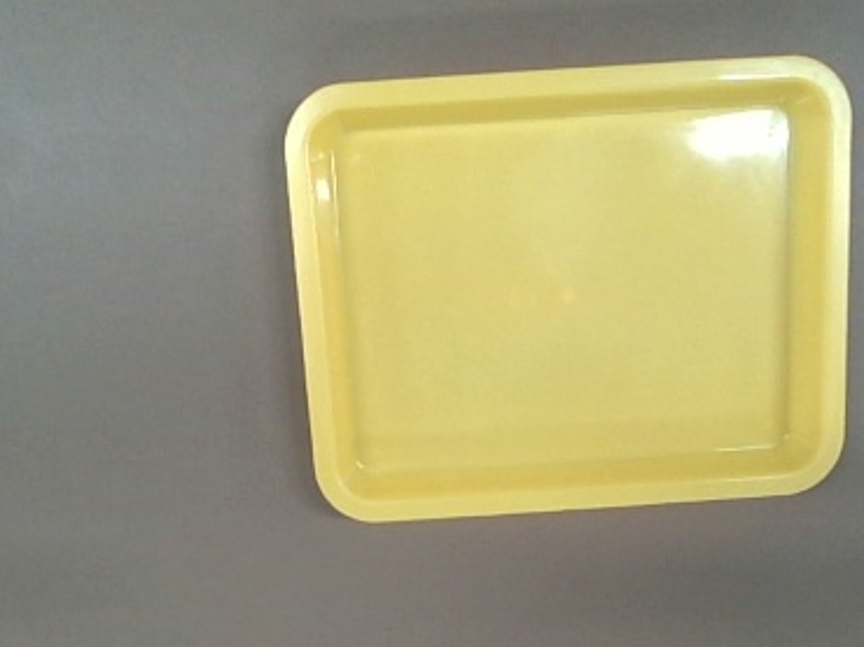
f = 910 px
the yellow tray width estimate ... 0.33m
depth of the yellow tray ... 0.57m
